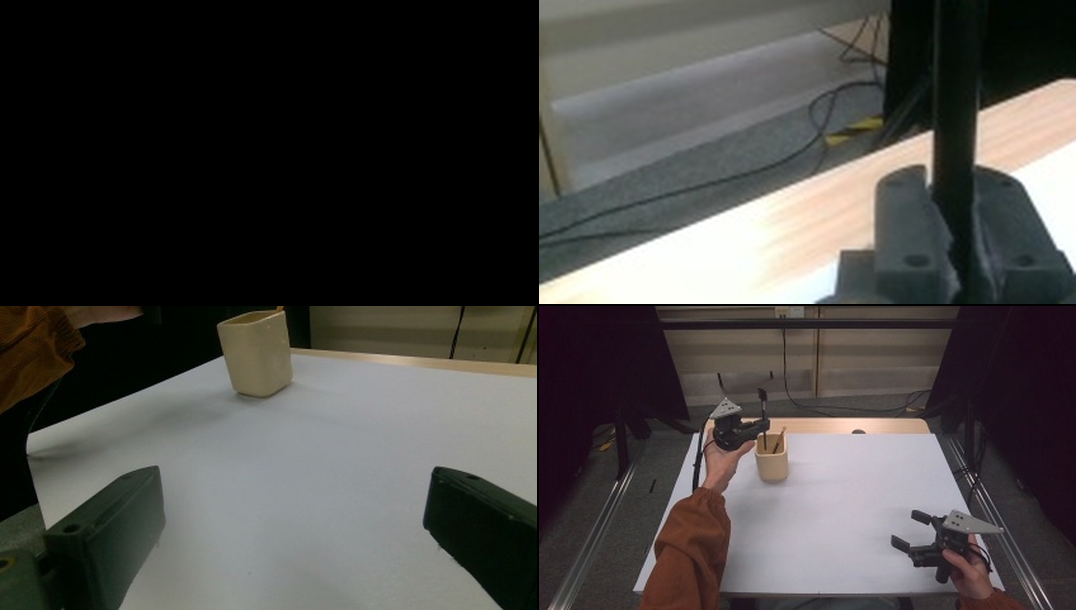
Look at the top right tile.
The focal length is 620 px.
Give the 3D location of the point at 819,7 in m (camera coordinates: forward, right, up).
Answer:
(1.730, 0.037, 0.399)

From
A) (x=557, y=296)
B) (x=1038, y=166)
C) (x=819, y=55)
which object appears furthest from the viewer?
(x=819, y=55)

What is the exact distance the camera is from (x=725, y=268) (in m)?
0.39

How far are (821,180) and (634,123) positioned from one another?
4.360ft

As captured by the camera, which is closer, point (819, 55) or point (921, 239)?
point (921, 239)

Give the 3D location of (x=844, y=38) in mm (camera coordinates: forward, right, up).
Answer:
(2179, 135, 397)

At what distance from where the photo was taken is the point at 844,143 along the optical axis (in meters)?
1.79

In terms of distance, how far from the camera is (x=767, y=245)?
40.9 cm

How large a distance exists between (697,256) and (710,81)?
60.86 inches

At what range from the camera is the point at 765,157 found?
169.4cm

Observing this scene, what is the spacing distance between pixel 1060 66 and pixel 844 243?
103.2 centimetres

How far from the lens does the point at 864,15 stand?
1.86m

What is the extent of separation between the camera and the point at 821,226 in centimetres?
42.8

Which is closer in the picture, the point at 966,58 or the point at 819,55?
the point at 966,58

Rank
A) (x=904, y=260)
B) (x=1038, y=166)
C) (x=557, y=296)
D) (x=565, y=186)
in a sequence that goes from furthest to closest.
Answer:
1. (x=565, y=186)
2. (x=1038, y=166)
3. (x=557, y=296)
4. (x=904, y=260)

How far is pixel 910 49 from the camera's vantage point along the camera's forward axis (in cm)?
142.8

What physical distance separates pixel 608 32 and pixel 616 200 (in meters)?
0.39

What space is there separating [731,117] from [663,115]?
0.19 meters

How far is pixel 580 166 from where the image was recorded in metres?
1.58

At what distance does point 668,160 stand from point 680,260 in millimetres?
1296

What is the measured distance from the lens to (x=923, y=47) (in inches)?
56.12

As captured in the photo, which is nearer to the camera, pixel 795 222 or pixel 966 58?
pixel 966 58

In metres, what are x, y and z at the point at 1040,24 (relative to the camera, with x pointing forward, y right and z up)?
(1.287, 0.502, 0.277)
